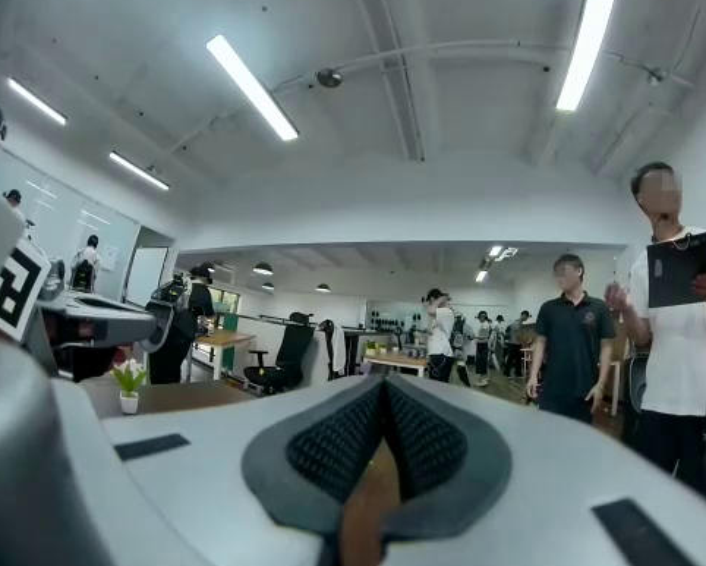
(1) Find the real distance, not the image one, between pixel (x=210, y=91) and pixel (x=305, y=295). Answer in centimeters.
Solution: ~523.6 cm
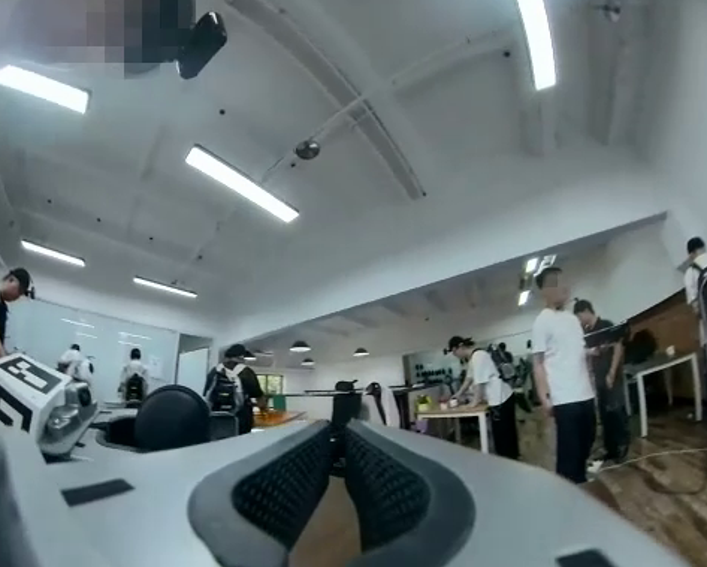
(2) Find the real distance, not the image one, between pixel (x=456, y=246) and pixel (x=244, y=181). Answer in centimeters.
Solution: ~230.2 cm
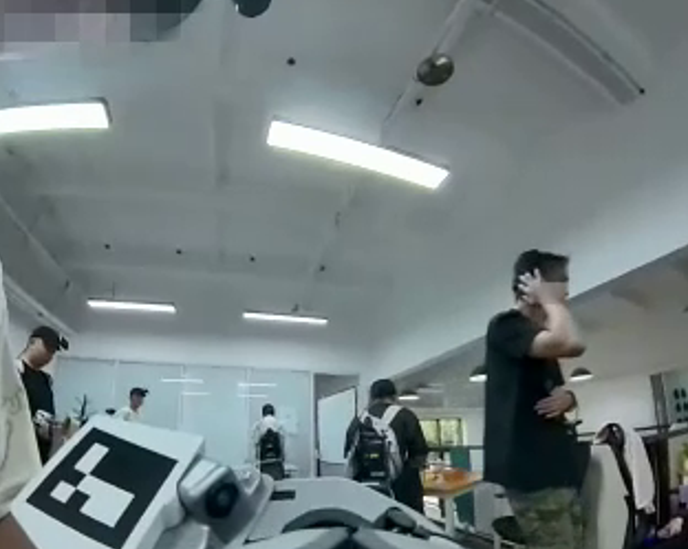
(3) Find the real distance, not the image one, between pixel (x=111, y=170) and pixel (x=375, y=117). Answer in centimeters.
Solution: ~269.6 cm
